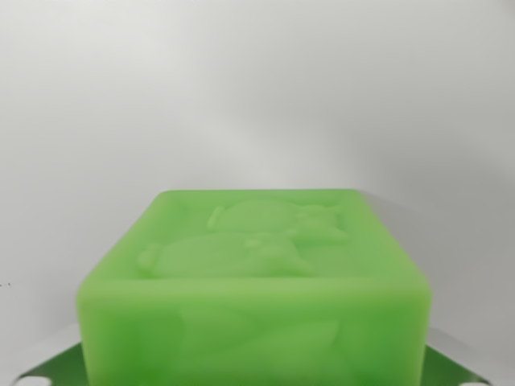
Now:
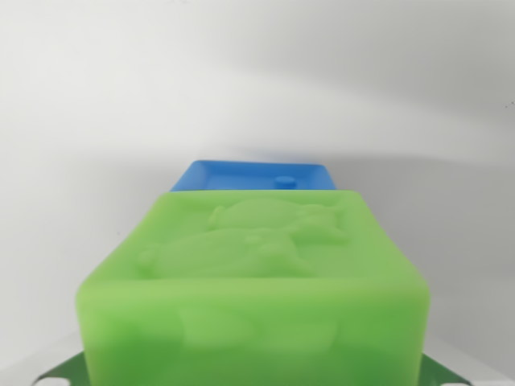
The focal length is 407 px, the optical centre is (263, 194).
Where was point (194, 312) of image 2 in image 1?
moved
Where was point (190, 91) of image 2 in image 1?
out of view
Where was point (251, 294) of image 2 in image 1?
moved
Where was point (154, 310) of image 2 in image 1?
moved
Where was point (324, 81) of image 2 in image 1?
out of view
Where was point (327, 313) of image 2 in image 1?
moved
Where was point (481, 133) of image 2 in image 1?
out of view
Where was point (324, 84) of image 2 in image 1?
out of view
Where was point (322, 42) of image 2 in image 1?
out of view
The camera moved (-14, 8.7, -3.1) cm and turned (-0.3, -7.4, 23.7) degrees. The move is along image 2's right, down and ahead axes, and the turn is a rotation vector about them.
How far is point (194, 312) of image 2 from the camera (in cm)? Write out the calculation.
Same point in image 1: it moved, so can't triangulate
Depth by eye ≈ 6.7 cm
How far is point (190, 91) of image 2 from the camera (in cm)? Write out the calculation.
Same point in image 1: out of view, so can't triangulate
Depth by eye ≈ 15.8 cm
